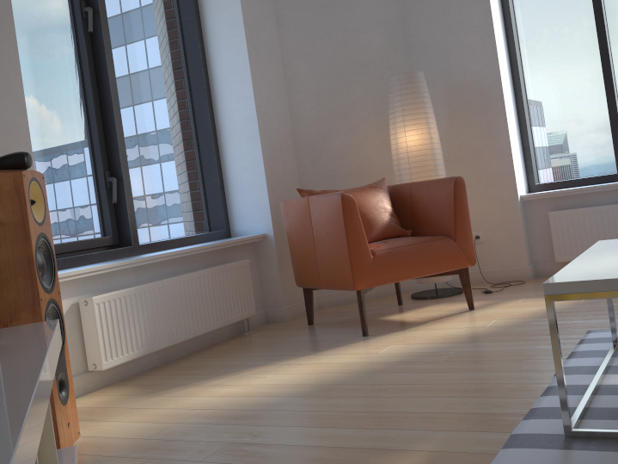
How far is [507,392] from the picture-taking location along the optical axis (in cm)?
275

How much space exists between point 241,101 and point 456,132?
1.62 meters

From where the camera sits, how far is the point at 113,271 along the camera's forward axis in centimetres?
394

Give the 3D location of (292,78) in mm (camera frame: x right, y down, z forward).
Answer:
(-118, -1103, 5454)

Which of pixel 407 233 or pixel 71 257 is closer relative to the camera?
pixel 71 257

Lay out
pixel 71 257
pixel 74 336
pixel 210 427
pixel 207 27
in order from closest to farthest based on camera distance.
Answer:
pixel 210 427, pixel 74 336, pixel 71 257, pixel 207 27

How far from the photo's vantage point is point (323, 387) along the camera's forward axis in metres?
3.17

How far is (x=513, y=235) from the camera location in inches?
216

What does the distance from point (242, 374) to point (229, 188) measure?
185cm

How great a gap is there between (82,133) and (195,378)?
158 centimetres

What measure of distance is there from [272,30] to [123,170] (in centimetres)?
167

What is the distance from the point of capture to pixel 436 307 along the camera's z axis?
483cm

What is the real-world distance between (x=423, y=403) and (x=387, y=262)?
5.03ft

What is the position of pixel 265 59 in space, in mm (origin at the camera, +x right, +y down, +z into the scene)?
(-304, -1191, 5229)

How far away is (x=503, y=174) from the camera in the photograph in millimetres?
5477

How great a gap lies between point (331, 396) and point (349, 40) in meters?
3.29

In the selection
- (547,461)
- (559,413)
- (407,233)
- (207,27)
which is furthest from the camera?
(207,27)

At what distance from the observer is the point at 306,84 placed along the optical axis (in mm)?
5484

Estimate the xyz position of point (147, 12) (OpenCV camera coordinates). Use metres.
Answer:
(-1.05, -1.43, 4.89)

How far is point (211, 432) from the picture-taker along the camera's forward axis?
2.74 m

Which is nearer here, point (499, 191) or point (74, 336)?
point (74, 336)

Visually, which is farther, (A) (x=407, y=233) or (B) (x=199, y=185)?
(B) (x=199, y=185)

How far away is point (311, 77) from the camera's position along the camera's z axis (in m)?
5.50
